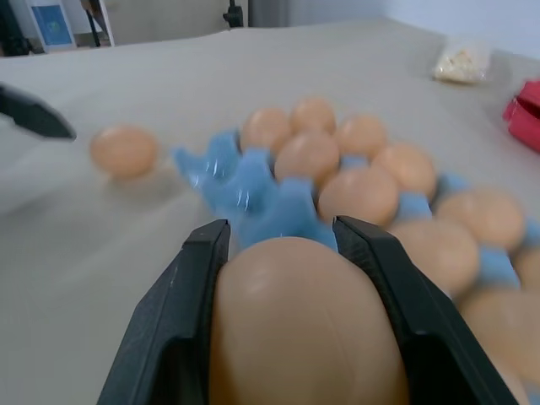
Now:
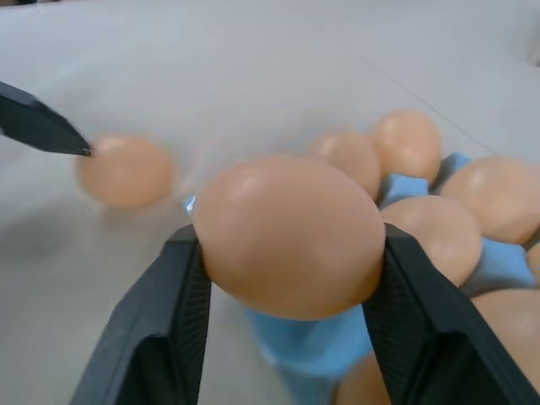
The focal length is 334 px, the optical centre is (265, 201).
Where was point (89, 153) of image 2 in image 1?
moved
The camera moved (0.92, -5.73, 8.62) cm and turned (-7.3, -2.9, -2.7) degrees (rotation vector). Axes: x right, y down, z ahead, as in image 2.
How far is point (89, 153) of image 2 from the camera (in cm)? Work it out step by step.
In image 1: it moved, so can't triangulate
Estimated depth: about 16.9 cm
